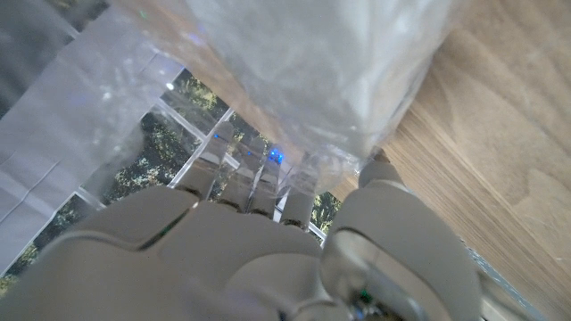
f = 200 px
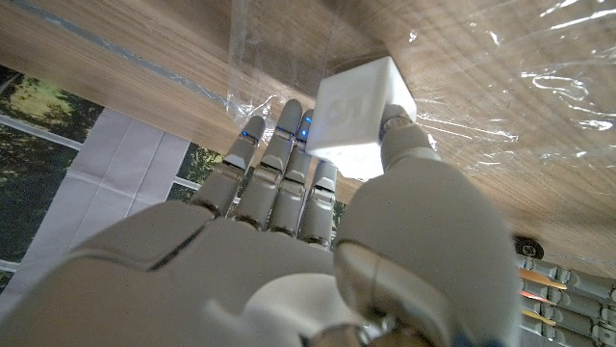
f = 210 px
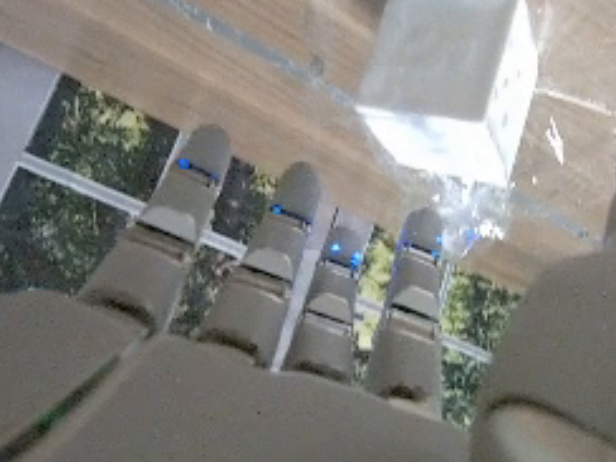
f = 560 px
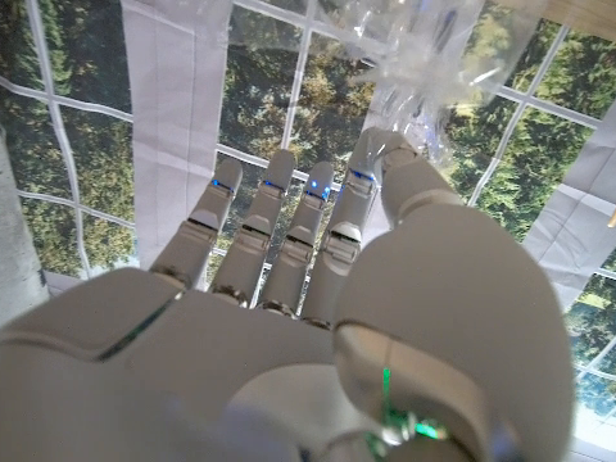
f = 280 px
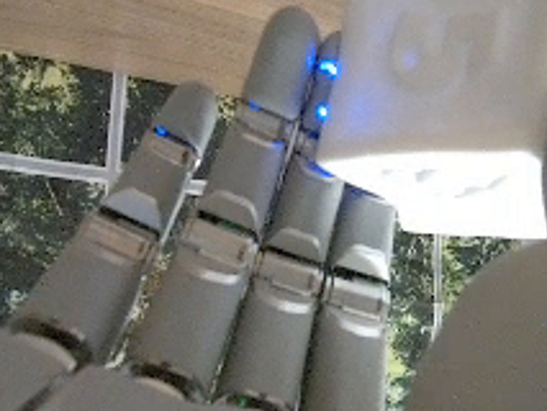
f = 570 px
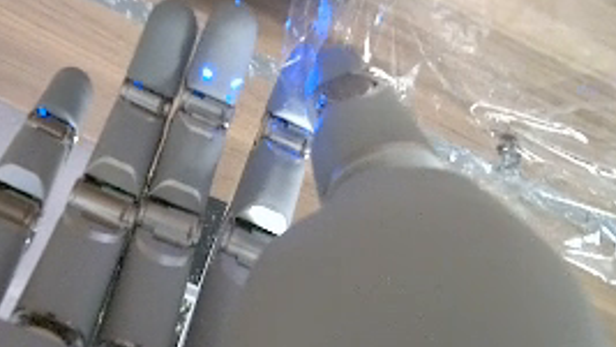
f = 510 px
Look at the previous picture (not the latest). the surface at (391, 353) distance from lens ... 564 mm
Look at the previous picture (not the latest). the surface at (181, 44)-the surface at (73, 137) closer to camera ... the surface at (181, 44)
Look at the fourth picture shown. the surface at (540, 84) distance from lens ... 403 mm
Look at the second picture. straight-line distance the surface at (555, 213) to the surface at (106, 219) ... 705 mm
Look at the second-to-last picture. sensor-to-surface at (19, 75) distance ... 496 mm
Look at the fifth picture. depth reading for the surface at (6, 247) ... 478 mm
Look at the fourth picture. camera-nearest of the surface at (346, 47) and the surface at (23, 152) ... the surface at (346, 47)
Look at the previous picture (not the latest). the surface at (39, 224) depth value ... 486 mm
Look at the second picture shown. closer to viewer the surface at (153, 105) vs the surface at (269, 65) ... the surface at (269, 65)
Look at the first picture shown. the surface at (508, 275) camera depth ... 201 mm
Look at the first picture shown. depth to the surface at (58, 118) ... 345 mm
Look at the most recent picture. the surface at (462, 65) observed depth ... 171 mm
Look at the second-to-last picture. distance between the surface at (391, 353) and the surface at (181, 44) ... 334 mm
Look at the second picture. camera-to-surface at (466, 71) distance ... 128 mm
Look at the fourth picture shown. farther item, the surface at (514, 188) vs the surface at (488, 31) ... the surface at (514, 188)
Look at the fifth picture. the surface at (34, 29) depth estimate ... 441 mm
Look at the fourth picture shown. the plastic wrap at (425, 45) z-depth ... 400 mm
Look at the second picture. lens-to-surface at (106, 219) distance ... 395 mm
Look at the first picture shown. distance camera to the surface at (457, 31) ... 68 mm
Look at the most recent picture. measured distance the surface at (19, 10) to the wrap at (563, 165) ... 236 mm
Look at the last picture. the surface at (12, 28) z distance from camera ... 250 mm
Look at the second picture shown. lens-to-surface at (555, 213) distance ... 277 mm
